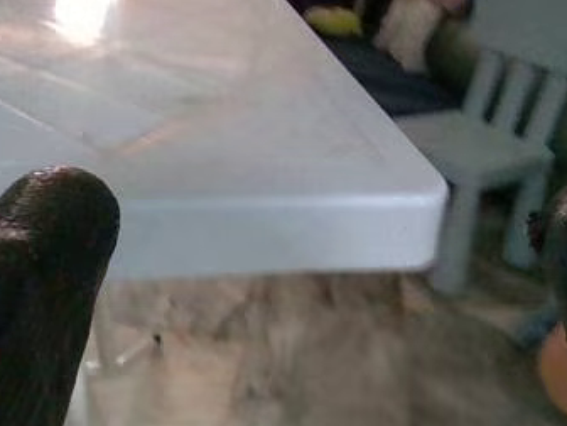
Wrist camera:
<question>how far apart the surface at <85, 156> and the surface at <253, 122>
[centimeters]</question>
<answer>10.0 centimeters.</answer>
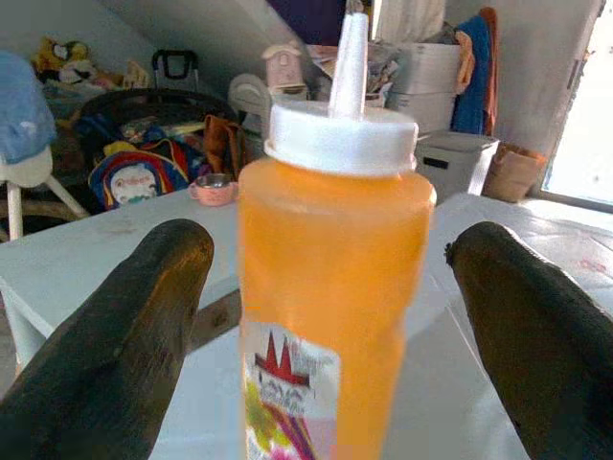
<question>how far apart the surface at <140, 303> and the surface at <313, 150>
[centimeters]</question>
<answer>4.9 centimeters.</answer>
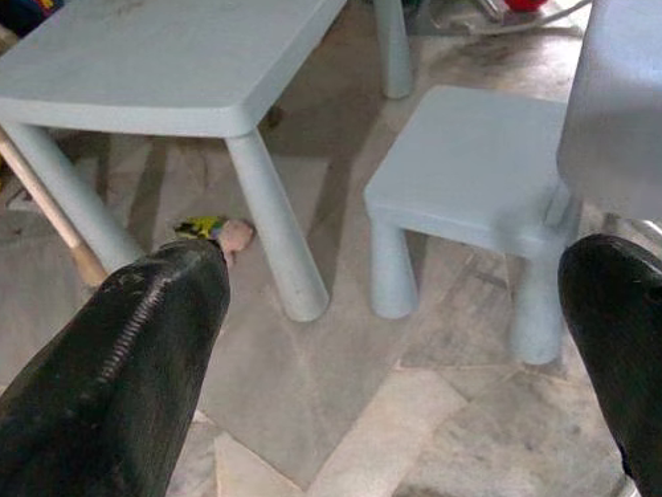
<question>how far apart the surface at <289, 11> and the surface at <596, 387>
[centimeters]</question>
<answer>81.7 centimeters.</answer>
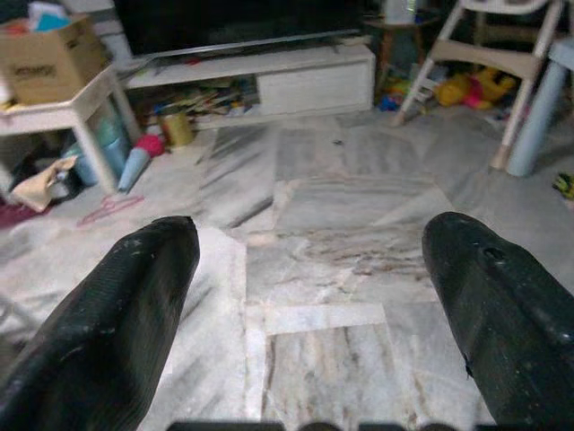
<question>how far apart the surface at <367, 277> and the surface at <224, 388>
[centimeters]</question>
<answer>48.6 centimeters.</answer>
